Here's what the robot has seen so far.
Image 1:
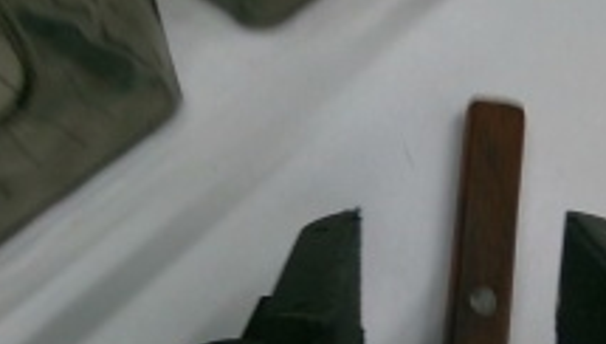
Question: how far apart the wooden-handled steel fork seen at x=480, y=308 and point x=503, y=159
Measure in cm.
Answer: 4.2 centimetres

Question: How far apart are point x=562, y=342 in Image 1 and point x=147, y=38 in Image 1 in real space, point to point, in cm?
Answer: 11.2 centimetres

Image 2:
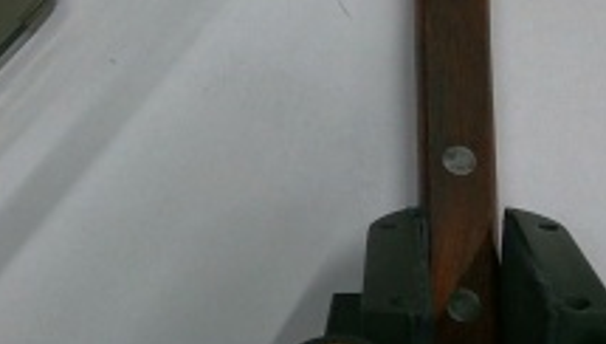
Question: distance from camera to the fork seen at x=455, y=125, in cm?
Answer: 9.7 centimetres

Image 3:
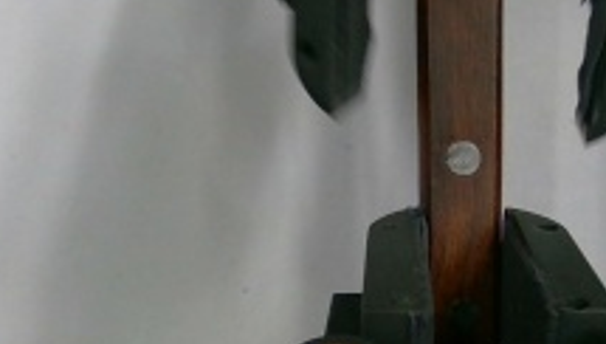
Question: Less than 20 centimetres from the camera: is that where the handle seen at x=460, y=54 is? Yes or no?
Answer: yes

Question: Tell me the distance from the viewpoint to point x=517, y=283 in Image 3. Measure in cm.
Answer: 8.1 centimetres

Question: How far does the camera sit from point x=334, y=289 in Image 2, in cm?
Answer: 11.2 centimetres

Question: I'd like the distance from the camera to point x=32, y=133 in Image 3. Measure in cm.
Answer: 18.6 centimetres

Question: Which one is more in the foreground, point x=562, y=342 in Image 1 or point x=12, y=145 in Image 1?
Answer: point x=562, y=342 in Image 1

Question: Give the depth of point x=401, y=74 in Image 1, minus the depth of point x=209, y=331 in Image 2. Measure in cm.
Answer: 7.0 centimetres

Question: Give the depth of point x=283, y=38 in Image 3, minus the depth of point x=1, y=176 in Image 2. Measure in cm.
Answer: 6.4 centimetres

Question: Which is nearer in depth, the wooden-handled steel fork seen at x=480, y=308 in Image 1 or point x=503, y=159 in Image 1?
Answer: the wooden-handled steel fork seen at x=480, y=308 in Image 1

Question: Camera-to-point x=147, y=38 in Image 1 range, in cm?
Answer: 15.1 centimetres

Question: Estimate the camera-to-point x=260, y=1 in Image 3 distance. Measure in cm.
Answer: 20.2 centimetres

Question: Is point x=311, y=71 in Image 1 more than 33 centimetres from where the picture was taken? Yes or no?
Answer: no

